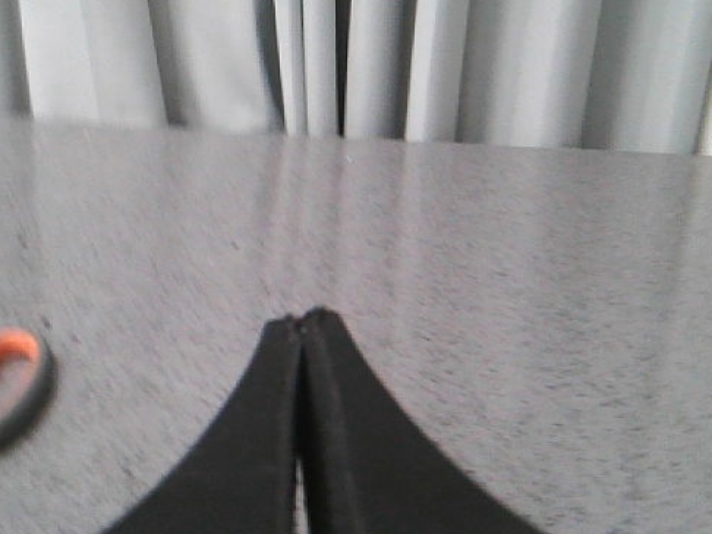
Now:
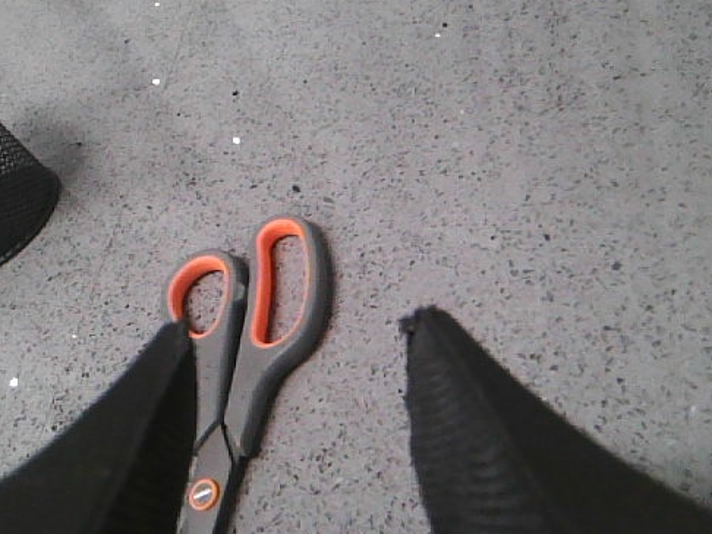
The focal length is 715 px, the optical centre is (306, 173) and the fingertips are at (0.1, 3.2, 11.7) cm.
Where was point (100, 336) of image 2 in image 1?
out of view
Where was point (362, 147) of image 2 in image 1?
[127, 308]
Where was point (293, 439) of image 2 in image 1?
out of view
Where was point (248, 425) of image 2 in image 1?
out of view
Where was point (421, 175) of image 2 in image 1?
[172, 340]
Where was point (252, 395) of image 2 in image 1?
out of view
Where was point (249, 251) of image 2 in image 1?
out of view
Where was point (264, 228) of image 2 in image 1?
out of view
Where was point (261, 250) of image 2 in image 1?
out of view
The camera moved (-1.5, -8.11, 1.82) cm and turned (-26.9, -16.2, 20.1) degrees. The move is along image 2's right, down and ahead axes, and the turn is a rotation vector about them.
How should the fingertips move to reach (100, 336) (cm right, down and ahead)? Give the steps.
Match in image 1: out of view, so can't triangulate
Depth ≈ 32.9 cm
Right of the camera = (x − centre x) × depth / focal length = (100 − 306) × 32.9 / 715 = -9.5 cm
Down from the camera = (y − centre y) × depth / focal length = (336 − 173) × 32.9 / 715 = 7.5 cm
Offset = (right, down, depth) − fingertips = (-9.5, 7.5, 32.9) − (0.1, 3.2, 11.7) = (-9.6, 4.3, 21.2) cm
Between the fingers? no
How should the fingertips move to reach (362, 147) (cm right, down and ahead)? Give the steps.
Match in image 1: (127, 308)
Lens distortion: small
Without the rotation = (127, 308) rotated by (26.9, 16.2, -20.1) degrees = (328, -11)
Shift in y = -11 − 147 = -158 px
Pixels from centre = -11 − 173 = -184 px
Depth = (focal length × move down − pixels from centre × move ahead) / shift = (715 × (-8.11) − (-184) × 1.82) / (-158) = (-5798.65 − (-334.88)) / (-158) = -5463.77 / (-158) = 34.6 cm
Right of the camera = (x − centre x) × depth / focal length = (362 − 306) × 34.6 / 715 = 2.7 cm
Down from the camera = (y − centre y) × depth / focal length = (147 − 173) × 34.6 / 715 = -1.3 cm
Offset = (right, down, depth) − fingertips = (2.7, -1.3, 34.6) − (0.1, 3.2, 11.7) = (2.6, -4.5, 22.9) cm
Between the fingers? no
